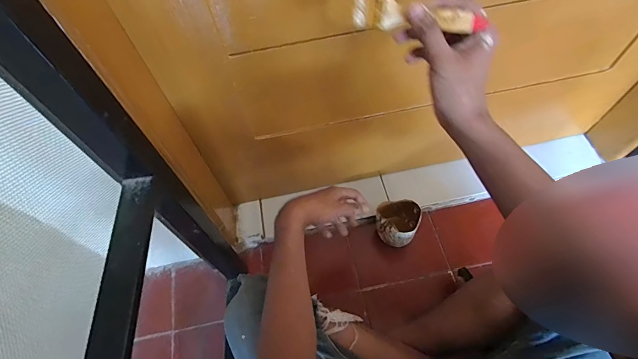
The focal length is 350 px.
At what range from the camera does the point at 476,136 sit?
363 mm

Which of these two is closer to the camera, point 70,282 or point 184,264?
point 70,282

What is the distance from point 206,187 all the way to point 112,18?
376mm

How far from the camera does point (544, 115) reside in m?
0.959

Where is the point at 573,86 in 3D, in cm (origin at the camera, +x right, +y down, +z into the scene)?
(63.7, -23.3, 87.1)

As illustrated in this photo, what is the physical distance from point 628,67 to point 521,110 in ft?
0.777

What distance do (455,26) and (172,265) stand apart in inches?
30.02

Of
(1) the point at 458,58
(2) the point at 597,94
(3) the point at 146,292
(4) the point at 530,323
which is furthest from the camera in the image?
(2) the point at 597,94

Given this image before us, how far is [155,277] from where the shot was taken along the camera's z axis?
0.787 metres

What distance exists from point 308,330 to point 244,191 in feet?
1.451

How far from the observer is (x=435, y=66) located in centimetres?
34.1

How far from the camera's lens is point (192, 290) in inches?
31.66

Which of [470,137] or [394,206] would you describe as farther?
[394,206]

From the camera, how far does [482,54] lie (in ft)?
1.109

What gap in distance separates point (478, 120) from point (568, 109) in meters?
0.759

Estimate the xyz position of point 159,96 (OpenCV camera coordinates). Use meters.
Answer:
(-0.230, -0.119, 0.500)

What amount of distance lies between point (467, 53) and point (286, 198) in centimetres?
59.4

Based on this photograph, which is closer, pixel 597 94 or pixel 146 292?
pixel 146 292

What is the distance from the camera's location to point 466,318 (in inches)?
24.19

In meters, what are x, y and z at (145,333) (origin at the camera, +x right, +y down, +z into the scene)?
(-0.361, 0.319, 0.720)

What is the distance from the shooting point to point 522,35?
80.0cm

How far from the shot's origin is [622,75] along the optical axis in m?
0.828

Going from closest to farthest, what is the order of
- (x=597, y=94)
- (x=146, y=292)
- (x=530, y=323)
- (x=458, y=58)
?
(x=458, y=58)
(x=530, y=323)
(x=146, y=292)
(x=597, y=94)
